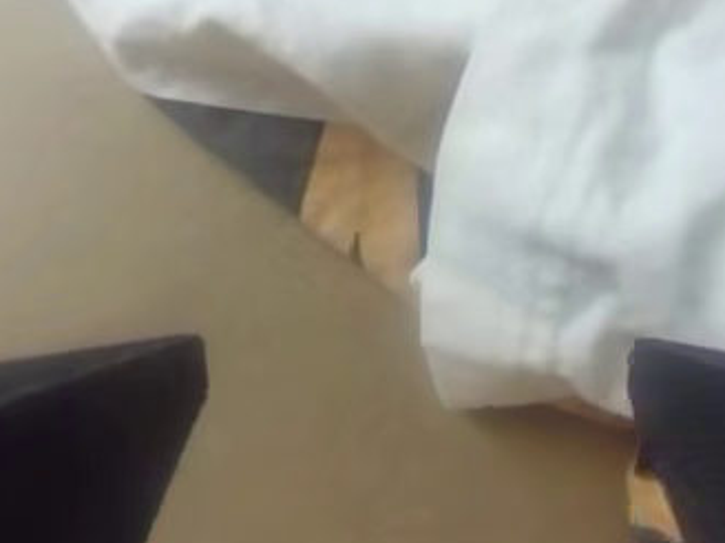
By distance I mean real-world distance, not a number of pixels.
the spot at pixel 200,508 / the spot at pixel 54,36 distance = 13.3 cm
lens-to-spot at pixel 200,508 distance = 19.0 cm
depth to the spot at pixel 14,528 = 7.1 cm
straight-line distance the spot at pixel 248,327 to the spot at pixel 354,535 = 6.0 cm
depth at the spot at pixel 188,76 = 18.2 cm
which nearer the spot at pixel 456,164 vs the spot at pixel 354,535 = the spot at pixel 456,164
estimated depth of the spot at pixel 54,36 = 19.2 cm
